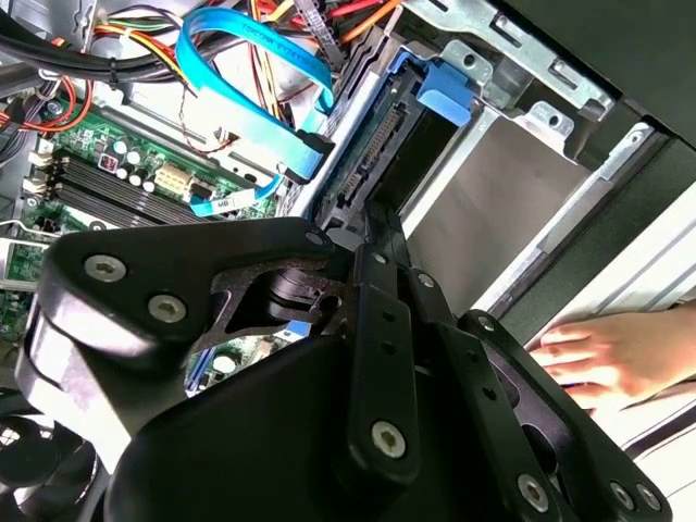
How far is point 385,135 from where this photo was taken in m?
0.146

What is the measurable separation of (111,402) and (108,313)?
14 millimetres

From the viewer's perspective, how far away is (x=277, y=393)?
0.072 meters

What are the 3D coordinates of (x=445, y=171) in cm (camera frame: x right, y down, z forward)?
(3.5, -3.1, 15.4)

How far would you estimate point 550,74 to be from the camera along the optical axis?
0.124 metres

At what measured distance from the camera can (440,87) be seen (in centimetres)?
12.8

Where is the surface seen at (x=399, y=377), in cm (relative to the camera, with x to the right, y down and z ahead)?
(0.9, 2.1, 7.7)

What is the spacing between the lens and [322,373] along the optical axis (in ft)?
0.262

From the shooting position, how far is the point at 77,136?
274 mm

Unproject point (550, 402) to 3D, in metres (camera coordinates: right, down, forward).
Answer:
(0.047, 0.033, 0.099)

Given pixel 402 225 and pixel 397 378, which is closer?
pixel 397 378

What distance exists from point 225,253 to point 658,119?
13.1cm

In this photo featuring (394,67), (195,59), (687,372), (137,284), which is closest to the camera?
(137,284)

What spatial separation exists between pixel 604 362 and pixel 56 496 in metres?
0.440

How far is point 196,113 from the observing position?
0.277 metres

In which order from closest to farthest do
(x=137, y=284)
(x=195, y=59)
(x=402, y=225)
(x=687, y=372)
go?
(x=137, y=284) → (x=195, y=59) → (x=402, y=225) → (x=687, y=372)

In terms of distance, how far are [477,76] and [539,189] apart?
0.063 meters

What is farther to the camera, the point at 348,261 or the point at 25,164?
the point at 25,164

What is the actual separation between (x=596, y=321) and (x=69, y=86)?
442mm

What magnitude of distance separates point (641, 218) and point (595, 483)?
3.95 inches

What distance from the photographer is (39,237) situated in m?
0.299

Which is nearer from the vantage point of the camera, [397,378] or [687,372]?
[397,378]

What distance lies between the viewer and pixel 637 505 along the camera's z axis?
7.7 cm
